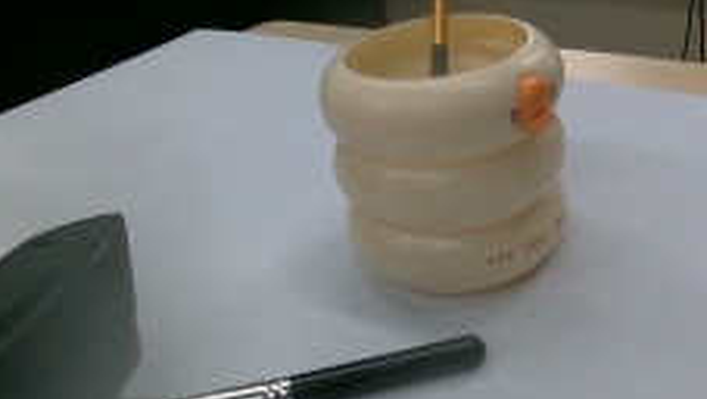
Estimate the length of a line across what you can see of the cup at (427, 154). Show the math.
Actual size: about 9.7 cm
Endpoints: (333, 158), (564, 149)
Apparent size = sqrt((564 - 333)^2 + (158 - 149)^2) = 231 px
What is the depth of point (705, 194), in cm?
33.6
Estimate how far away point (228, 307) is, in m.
0.315
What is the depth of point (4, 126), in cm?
56.4
